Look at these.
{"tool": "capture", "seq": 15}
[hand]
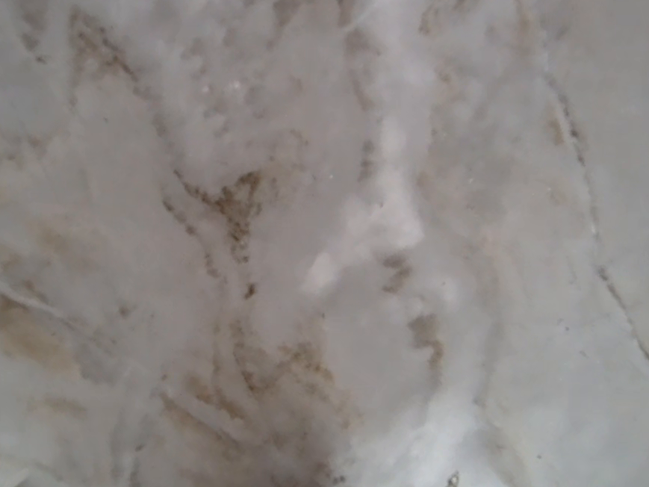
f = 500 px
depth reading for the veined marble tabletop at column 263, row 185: 96 millimeters
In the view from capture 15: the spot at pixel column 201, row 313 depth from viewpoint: 96 millimeters
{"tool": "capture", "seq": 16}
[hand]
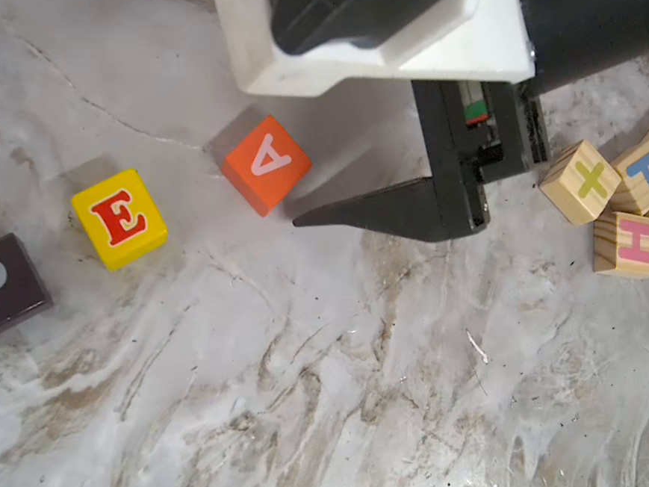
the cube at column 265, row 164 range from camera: 224 millimeters
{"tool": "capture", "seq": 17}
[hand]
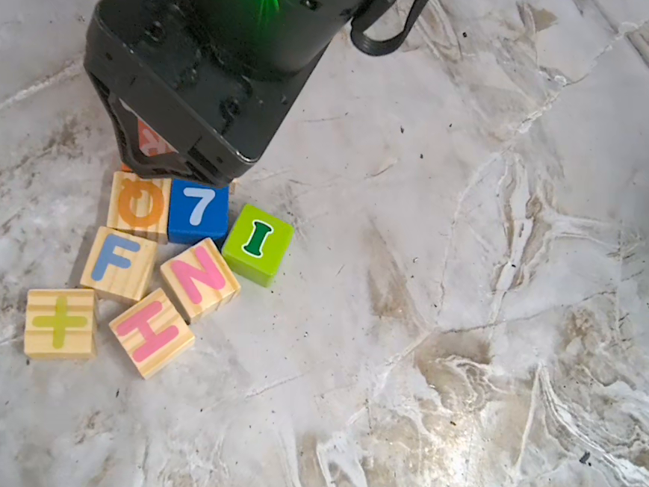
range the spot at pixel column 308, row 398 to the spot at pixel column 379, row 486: 53 millimeters
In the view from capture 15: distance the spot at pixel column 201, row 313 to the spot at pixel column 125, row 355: 17 millimeters
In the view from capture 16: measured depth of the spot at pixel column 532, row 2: 166 millimeters
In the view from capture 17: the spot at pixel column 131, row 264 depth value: 237 millimeters
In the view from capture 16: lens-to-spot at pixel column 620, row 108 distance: 321 millimeters
